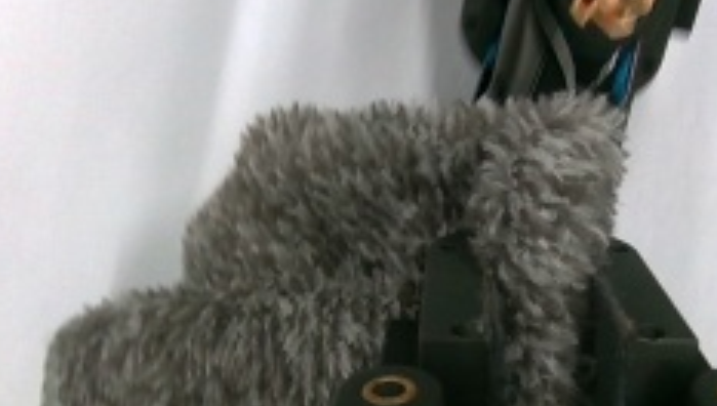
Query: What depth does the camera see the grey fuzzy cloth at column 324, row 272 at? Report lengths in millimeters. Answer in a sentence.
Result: The grey fuzzy cloth at column 324, row 272 is at a depth of 126 mm.
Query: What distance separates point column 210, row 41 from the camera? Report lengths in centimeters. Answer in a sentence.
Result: The distance between the lens and point column 210, row 41 is 21.2 cm.
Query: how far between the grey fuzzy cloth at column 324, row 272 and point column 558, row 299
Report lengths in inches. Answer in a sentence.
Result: Measured in 3D, the distance from the grey fuzzy cloth at column 324, row 272 to point column 558, row 299 is 2.0 in.
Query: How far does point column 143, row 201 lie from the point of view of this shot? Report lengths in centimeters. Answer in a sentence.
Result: From where the picture was taken, point column 143, row 201 is about 20.2 cm away.
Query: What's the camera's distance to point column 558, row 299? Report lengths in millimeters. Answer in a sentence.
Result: Relative to the camera, point column 558, row 299 sits at a depth of 86 mm.
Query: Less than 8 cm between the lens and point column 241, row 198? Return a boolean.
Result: False
